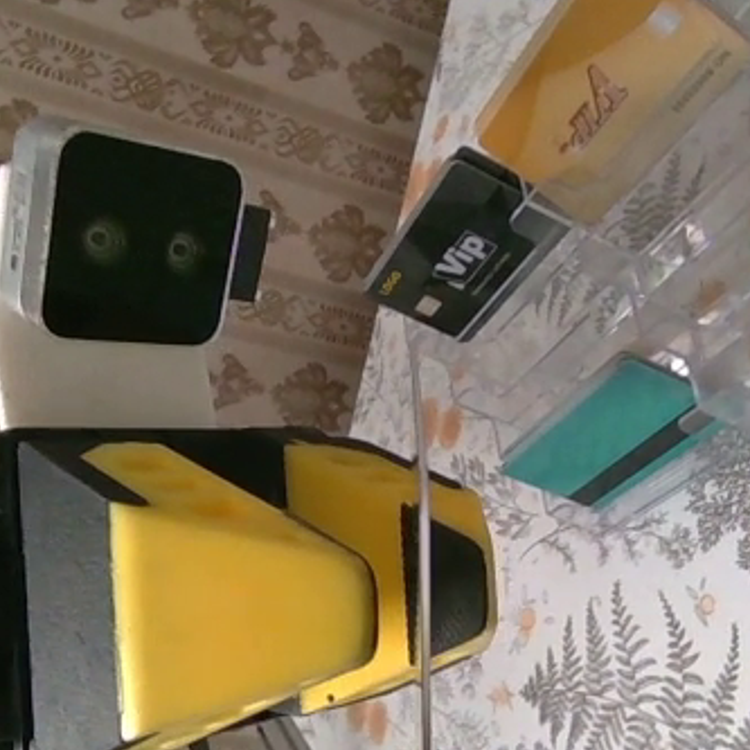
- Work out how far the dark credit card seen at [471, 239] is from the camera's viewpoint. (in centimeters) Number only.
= 35.7
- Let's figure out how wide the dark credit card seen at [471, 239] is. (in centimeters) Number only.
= 5.0
